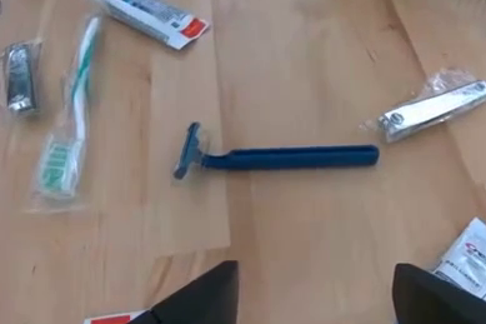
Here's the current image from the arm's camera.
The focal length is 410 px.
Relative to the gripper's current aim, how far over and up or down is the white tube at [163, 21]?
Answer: Left 10.1 cm / up 7.9 cm.
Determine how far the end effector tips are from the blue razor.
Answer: 13.1 cm.
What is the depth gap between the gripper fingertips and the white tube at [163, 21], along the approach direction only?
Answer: 22.8 cm.
